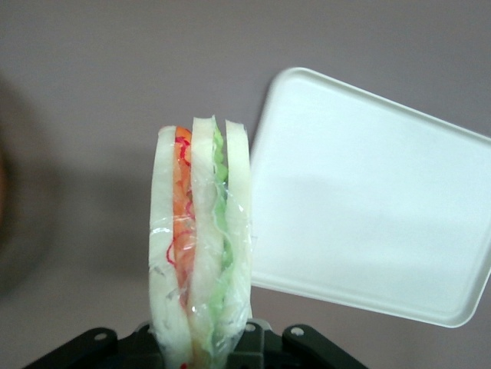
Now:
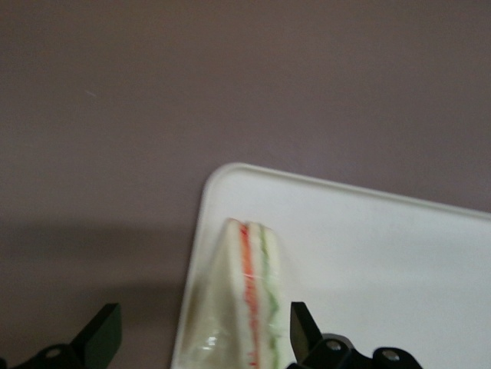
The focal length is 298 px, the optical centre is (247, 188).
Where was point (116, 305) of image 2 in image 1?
on the gripper
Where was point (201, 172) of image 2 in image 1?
[267, 75]
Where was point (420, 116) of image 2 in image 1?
[463, 49]
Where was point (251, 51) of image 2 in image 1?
out of view
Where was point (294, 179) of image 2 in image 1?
[343, 91]
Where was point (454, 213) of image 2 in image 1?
[473, 140]
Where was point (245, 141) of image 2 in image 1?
[307, 52]
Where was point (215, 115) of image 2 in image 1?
[285, 25]
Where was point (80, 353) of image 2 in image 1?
on the gripper
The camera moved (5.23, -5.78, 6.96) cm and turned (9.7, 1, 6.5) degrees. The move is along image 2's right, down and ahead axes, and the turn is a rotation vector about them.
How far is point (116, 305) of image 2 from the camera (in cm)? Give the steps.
Same point in image 1: it moves with the camera, so can't triangulate
Depth ≈ 13.8 cm
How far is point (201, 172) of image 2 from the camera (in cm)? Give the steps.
Same point in image 1: (267, 75)
Lens distortion: small
Without the rotation = (267, 75) rotated by (-9.7, -1, -6.5) degrees = (251, 129)
Disparity in x = 251 - 201 = 50 px
Pixels from centre = 251 - 247 = 4 px
Depth = (focal length · move right - pixels from centre · move ahead) / disparity = (298 · 5.23 - 4 · 6.96) / 50 = (1558.54 - 27.84) / 50 = 1530.7 / 50 = 30.6 cm
